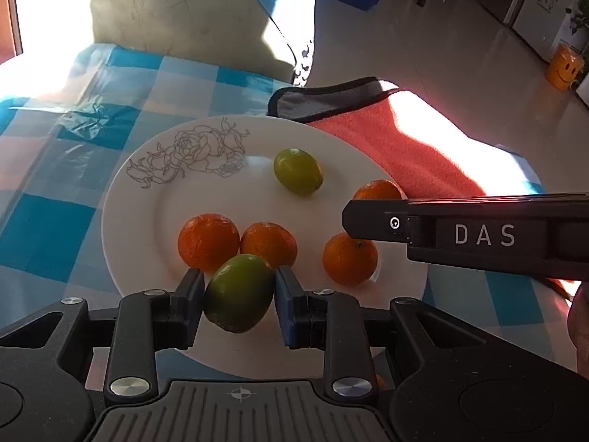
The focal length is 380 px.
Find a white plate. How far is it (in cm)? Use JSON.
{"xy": [211, 164], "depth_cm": 26.7}
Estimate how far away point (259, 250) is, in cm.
19.6
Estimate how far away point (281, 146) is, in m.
0.286
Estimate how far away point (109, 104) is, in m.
0.308
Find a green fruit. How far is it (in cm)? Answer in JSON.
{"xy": [240, 291], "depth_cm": 13.5}
